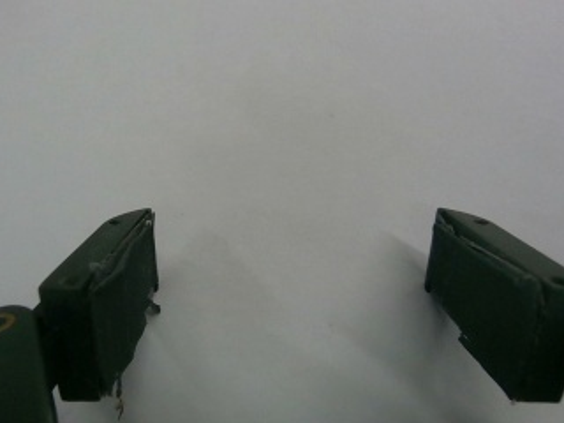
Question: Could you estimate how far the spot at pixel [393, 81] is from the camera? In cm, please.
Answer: About 14.8 cm

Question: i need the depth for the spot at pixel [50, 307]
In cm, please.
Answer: About 6.0 cm

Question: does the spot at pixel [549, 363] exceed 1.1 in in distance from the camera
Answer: Yes

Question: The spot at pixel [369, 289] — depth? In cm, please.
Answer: About 10.9 cm

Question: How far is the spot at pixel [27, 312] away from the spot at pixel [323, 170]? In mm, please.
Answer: About 92 mm

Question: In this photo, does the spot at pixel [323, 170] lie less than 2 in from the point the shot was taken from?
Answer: No

